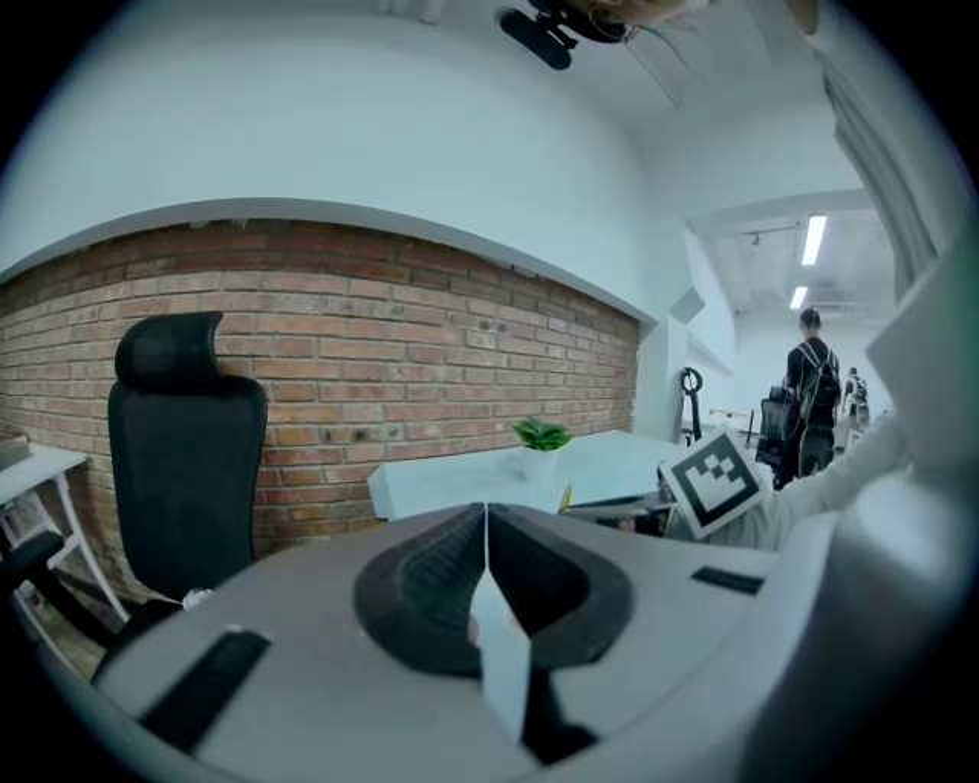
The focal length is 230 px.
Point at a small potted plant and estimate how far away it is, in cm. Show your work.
Pixel: (542, 439)
Endpoints: (523, 471), (547, 423)
Size in the image = sqrt((547 - 523)^2 + (471 - 423)^2) = 54 px
Physical size ≈ 14.2 cm
Depth = focal length * physical size / size in the image = 230 * 14.2 / 54 = 60.5 cm
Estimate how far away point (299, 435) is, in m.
0.504
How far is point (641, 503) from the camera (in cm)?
17.1
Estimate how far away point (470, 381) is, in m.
0.754
